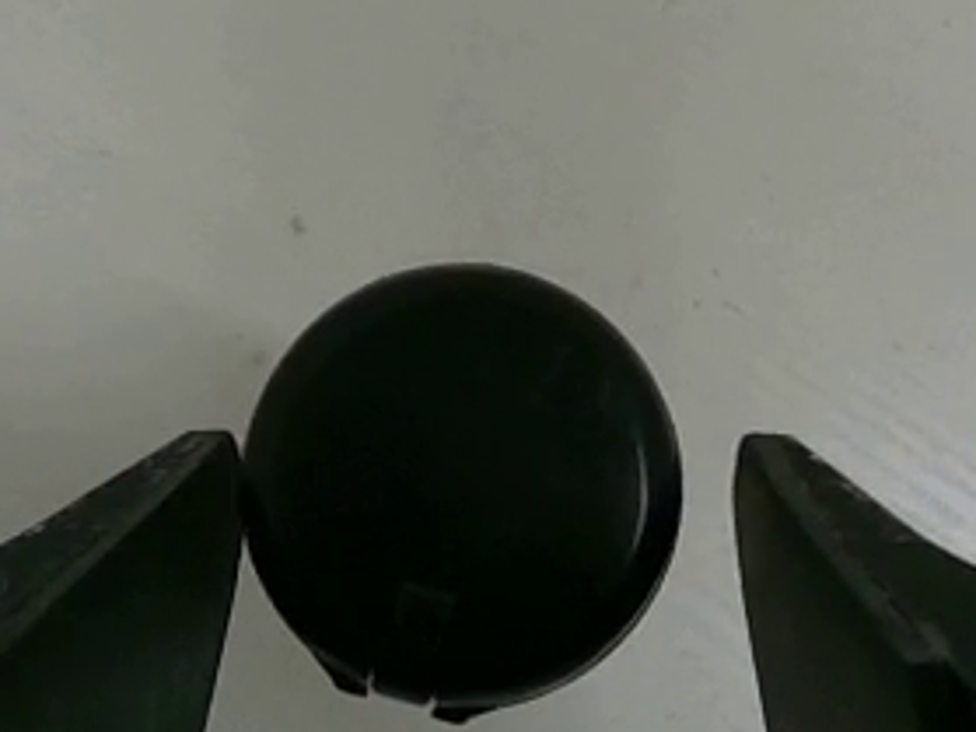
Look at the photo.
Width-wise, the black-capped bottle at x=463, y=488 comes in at 0.040 m.
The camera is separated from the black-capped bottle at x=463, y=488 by 0.123 m.
